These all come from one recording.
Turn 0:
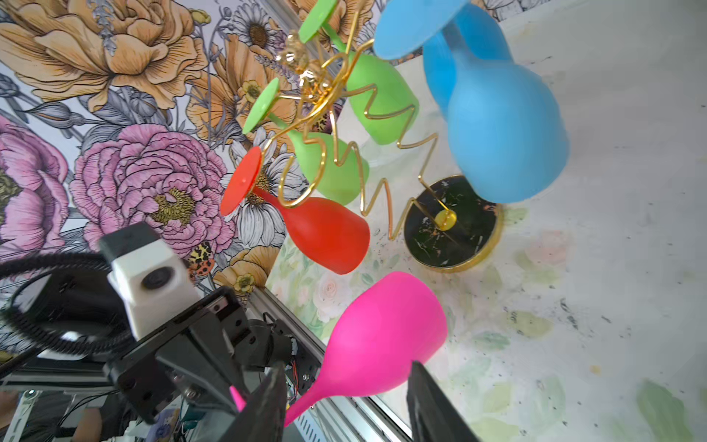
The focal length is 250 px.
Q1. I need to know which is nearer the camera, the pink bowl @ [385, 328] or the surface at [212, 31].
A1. The pink bowl @ [385, 328]

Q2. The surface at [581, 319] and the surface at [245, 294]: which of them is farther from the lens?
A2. The surface at [245, 294]

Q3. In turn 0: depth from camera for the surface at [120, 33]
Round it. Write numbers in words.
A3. Twenty-one inches

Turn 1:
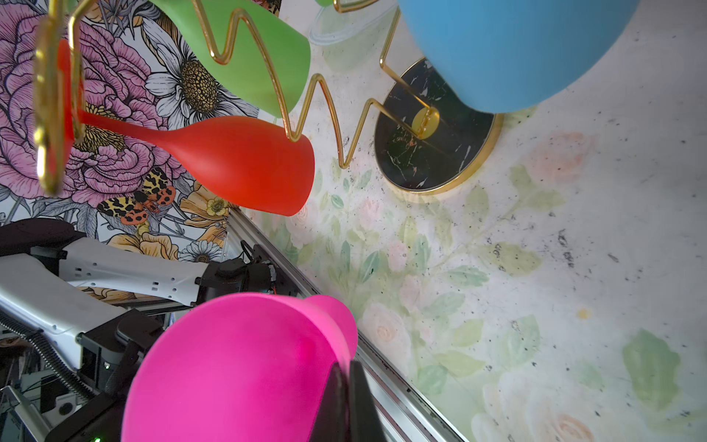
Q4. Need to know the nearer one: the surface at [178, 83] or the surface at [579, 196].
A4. The surface at [579, 196]

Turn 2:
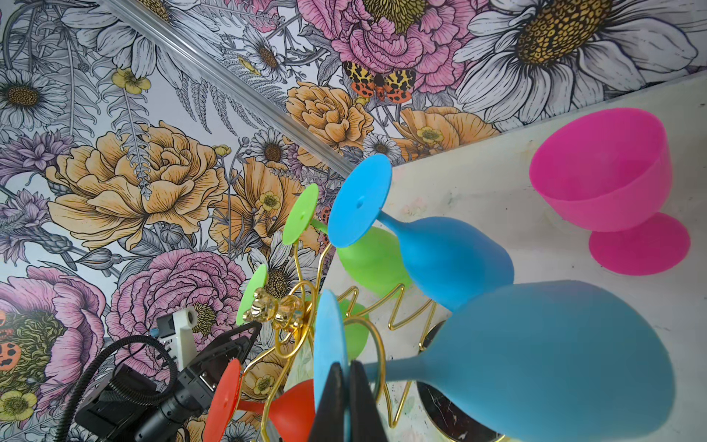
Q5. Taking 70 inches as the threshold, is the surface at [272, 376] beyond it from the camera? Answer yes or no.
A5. No

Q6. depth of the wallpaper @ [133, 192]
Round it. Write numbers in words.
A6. Twenty-four inches

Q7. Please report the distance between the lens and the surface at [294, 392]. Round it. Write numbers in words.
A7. Eleven inches

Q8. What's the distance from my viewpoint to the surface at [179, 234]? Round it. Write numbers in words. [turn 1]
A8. Twenty-eight inches

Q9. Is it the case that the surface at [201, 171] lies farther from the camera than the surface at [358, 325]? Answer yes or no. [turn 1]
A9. No

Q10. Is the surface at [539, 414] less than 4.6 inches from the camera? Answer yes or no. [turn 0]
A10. No

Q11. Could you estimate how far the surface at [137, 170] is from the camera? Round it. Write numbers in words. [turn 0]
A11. Twenty-three inches

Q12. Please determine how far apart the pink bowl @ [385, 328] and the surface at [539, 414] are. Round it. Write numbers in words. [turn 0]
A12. Nine inches

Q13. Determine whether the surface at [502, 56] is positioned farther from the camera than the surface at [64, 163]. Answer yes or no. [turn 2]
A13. No

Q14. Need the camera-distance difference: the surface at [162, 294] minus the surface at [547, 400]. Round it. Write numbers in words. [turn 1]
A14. Seven inches

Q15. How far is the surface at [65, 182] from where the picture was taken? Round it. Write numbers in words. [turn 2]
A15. Twenty-one inches

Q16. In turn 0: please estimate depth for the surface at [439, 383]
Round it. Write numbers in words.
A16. Thirteen inches

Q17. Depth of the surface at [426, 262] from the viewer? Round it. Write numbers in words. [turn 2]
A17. Nine inches

